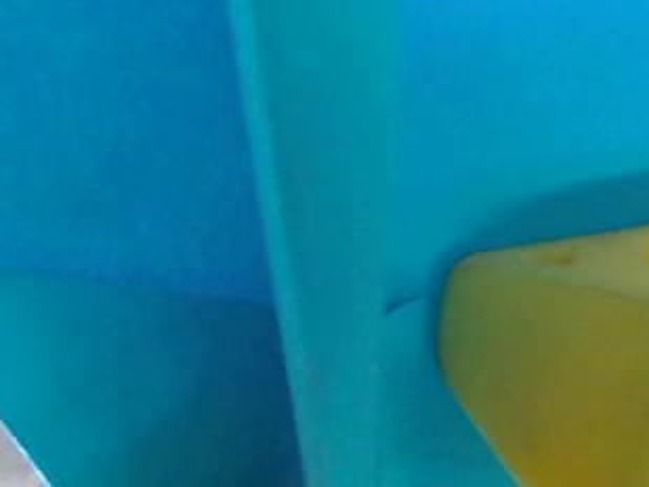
Say the depth of the point at (423, 437).
A: 9.7 centimetres
B: 19.1 centimetres
Answer: A
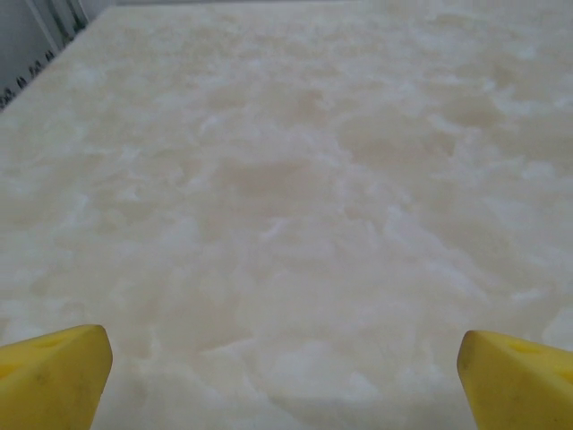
Say the depth of the point at (464, 382).
A: 29.3 centimetres
B: 20.0 centimetres
C: 9.3 centimetres
D: 13.6 centimetres
Answer: C
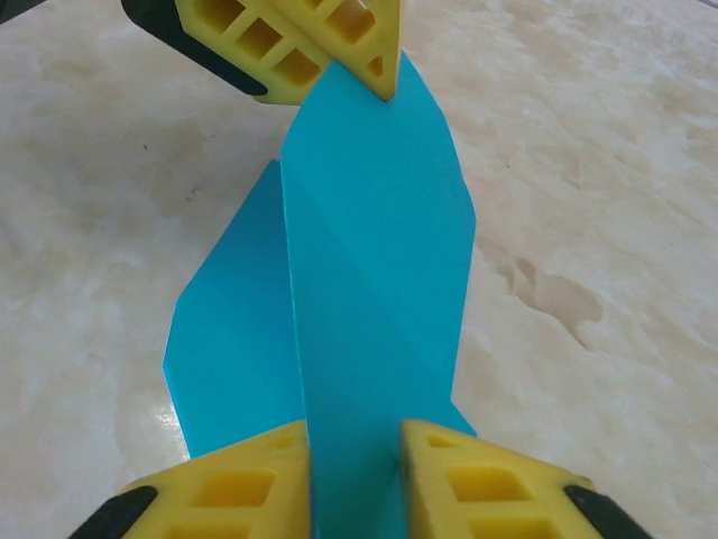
Say the depth of the point at (537, 191).
A: 46.6 centimetres
B: 99.8 centimetres
C: 21.8 centimetres
Answer: C
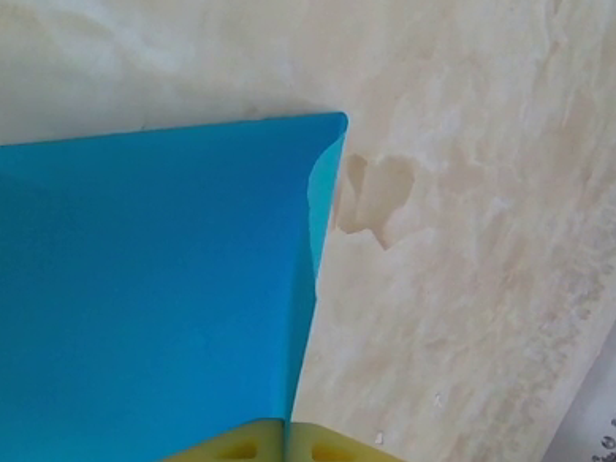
Say the depth of the point at (350, 421).
A: 38.1 centimetres
B: 23.5 centimetres
C: 61.5 centimetres
Answer: B
